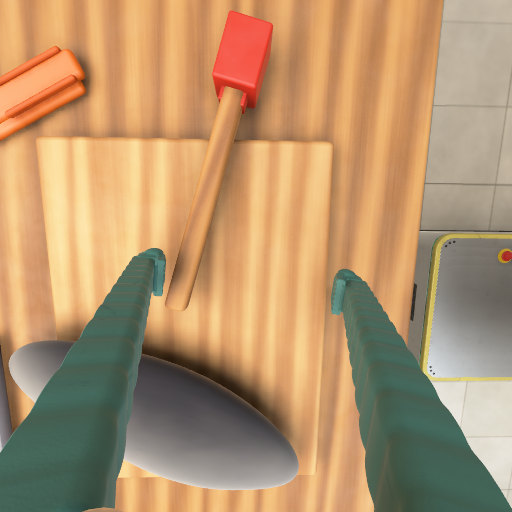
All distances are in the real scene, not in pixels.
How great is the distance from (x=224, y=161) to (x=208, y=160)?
0.019 m

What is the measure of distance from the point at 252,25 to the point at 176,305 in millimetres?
326

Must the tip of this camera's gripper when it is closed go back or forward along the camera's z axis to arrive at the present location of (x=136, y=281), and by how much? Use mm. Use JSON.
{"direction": "back", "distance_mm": 119}

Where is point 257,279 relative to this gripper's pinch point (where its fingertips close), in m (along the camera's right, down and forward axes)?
(0.009, 0.006, 0.051)

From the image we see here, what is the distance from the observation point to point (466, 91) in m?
1.025

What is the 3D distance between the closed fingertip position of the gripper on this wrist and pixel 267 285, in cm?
6.0

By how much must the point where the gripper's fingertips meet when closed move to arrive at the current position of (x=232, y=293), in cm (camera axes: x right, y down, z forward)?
(-2.5, 2.6, 5.3)

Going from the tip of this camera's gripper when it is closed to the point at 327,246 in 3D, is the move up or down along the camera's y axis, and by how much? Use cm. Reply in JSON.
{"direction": "up", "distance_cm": 3.9}

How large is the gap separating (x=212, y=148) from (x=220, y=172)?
2.9cm

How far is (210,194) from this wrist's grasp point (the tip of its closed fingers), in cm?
10.9

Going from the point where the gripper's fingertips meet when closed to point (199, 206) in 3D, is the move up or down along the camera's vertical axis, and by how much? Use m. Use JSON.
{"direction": "up", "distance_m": 0.084}

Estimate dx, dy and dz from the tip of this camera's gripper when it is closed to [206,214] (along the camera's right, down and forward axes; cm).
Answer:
(-5.1, -7.5, 0.2)

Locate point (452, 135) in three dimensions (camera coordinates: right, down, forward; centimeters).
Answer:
(79.9, -49.0, 104.8)

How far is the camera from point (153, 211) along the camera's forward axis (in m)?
0.336

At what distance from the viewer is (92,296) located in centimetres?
35.1

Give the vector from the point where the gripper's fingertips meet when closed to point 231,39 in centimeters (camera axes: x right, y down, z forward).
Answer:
(-2.0, -26.5, -1.8)

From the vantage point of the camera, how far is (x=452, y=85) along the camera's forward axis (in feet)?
3.347

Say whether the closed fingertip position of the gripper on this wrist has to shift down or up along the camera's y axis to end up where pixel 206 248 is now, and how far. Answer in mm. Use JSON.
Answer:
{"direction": "up", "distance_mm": 36}

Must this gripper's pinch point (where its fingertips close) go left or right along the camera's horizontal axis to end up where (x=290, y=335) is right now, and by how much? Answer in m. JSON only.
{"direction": "right", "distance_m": 0.056}

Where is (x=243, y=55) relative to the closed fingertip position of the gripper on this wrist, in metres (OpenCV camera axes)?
(-0.007, -0.248, -0.017)
